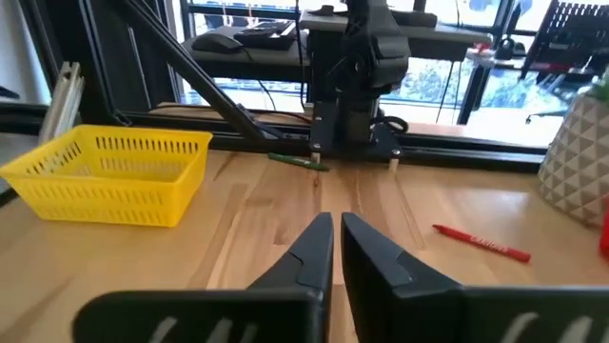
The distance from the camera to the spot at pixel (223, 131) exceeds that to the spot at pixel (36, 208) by 18.5 cm.
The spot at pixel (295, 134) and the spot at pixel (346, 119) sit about 7.7 cm from each other.
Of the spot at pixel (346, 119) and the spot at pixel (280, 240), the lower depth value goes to the spot at pixel (280, 240).
